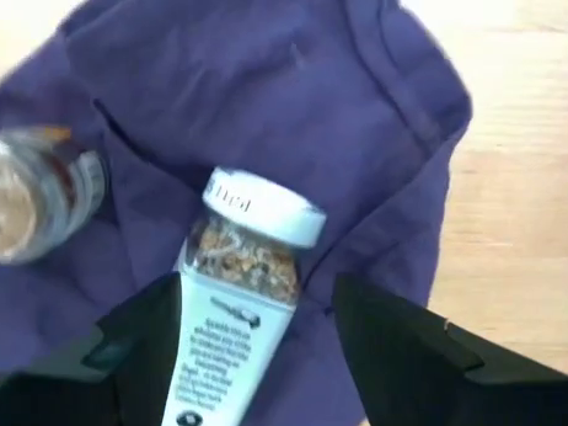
- If the robot picked up the purple cloth at pixel (326, 111), would it need to carry it left or right to reach the white-capped spice jar at pixel (240, 289)?
= left
- Imagine someone sliding the small round jar at pixel (5, 197) over to the white-capped spice jar at pixel (240, 289). Right or left, in the image?
= right
- Is the small round jar at pixel (5, 197) down or up from the white-capped spice jar at pixel (240, 289) as it appears in the image?
= up
- Does the gripper undershoot the purple cloth at pixel (326, 111) with its fingertips when it advances 9.3 centimetres in its pointing direction? Write 1 for yes and 0 for no.
= 0
